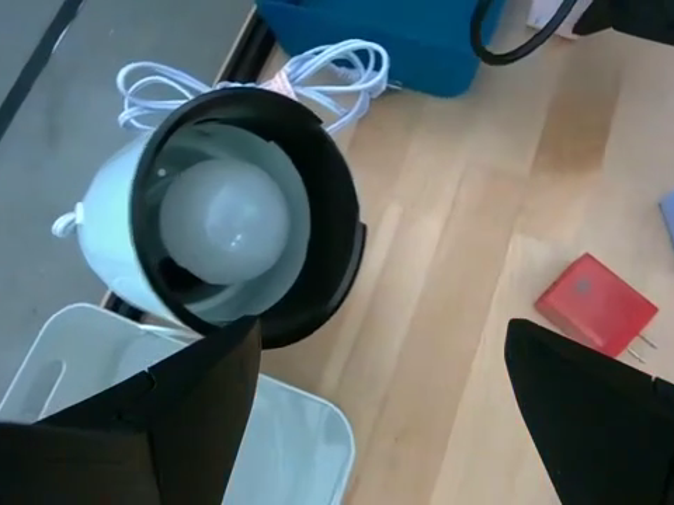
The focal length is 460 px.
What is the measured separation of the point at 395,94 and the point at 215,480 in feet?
1.164

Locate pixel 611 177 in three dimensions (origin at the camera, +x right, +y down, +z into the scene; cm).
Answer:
(20.6, -5.6, 33.8)

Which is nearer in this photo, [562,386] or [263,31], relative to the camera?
[562,386]

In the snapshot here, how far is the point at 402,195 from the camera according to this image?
1.163ft

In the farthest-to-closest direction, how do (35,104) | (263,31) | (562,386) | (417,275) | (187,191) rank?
(35,104) → (263,31) → (417,275) → (187,191) → (562,386)

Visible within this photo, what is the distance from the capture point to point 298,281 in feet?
0.800

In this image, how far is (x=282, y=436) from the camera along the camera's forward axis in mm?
308

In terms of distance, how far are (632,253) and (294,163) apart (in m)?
0.251

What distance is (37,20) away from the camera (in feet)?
5.368

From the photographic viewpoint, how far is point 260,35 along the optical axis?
0.396 metres

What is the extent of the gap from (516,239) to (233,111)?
0.226 m

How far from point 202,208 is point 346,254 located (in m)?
0.072

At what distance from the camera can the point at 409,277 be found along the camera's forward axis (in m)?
0.335

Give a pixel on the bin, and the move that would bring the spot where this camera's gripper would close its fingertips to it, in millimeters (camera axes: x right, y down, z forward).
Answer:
[70, 372], offset (-183, 58, 183)

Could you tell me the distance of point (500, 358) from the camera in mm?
310

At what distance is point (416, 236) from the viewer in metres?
0.343

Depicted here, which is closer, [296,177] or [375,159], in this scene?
[296,177]

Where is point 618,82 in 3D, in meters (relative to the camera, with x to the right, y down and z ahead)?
(0.225, -0.136, 0.360)
